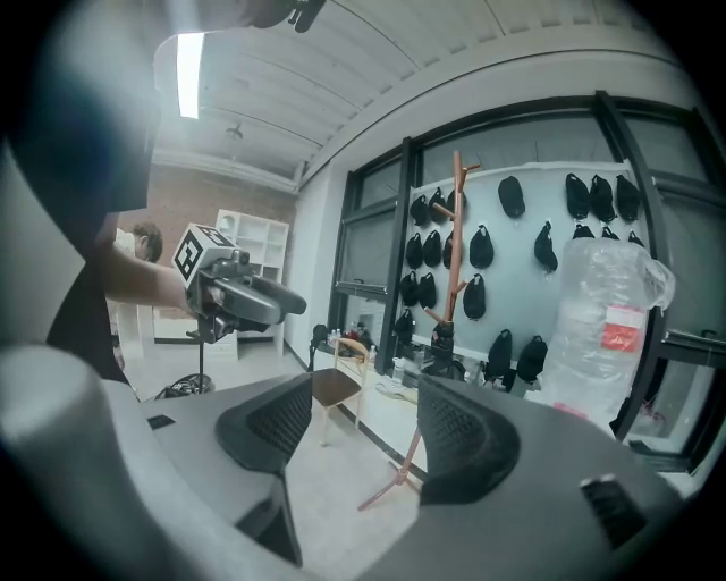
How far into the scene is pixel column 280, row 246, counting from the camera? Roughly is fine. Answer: Roughly 243 centimeters from the viewpoint.
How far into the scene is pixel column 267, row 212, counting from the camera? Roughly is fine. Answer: Roughly 242 centimeters from the viewpoint.
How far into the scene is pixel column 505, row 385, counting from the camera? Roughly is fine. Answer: Roughly 78 centimeters from the viewpoint.
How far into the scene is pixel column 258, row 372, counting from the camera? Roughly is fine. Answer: Roughly 167 centimeters from the viewpoint.
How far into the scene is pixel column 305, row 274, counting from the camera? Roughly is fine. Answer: Roughly 211 centimeters from the viewpoint.
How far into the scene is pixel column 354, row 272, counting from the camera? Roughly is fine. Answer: Roughly 186 centimeters from the viewpoint.
